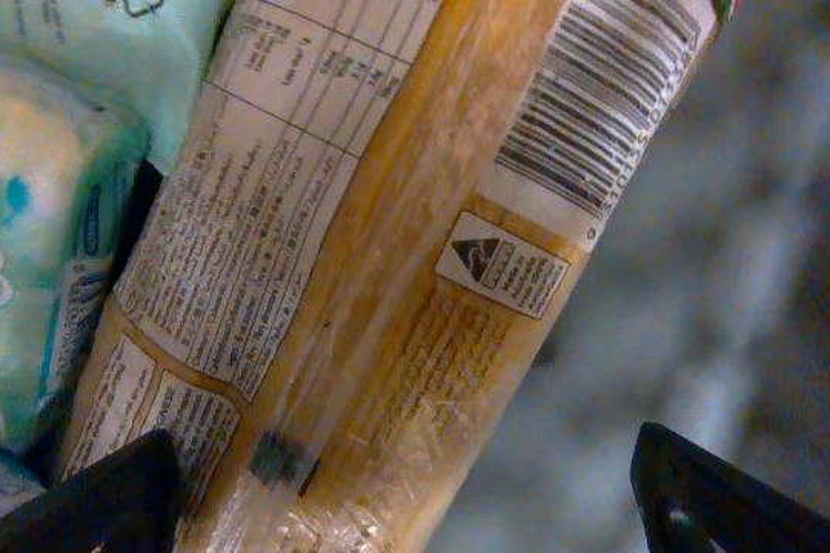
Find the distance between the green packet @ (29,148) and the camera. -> 8.7 cm
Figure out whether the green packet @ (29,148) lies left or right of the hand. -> left
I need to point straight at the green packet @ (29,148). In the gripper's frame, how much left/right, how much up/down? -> left by 6.6 cm, up by 5.4 cm
